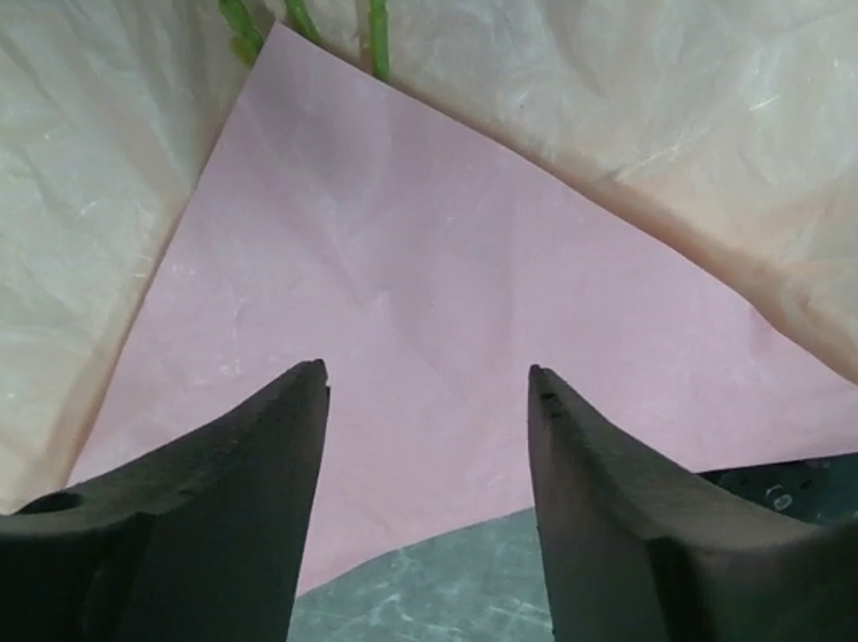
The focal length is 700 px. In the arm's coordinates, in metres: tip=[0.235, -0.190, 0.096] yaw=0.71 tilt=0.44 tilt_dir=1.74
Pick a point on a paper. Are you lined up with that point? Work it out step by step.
Paper: at (387, 253)
Going straight down, the gripper lands at: (371, 222)
Error right in the image ≈ 0.004 m
Error up in the image ≈ -0.012 m
Image right, in the arm's axes = (cos(yaw), sin(yaw)) = (cos(0.71), sin(0.71)) = (0.758, 0.652)
Image up, in the arm's axes = (-sin(yaw), cos(yaw)) = (-0.652, 0.758)
Move = error right × image right + error up × image up = 0.004 × (0.758, 0.652) + (-0.012) × (-0.652, 0.758) = (0.011, -0.006) m
Target = tip + move = (0.235, -0.190) + (0.011, -0.006) = (0.246, -0.196) m
Distance to move = √(0.011² + (-0.006)²) = 0.013 m
Lined up (within 0.02 m)? 0.013 < 0.02, so yes
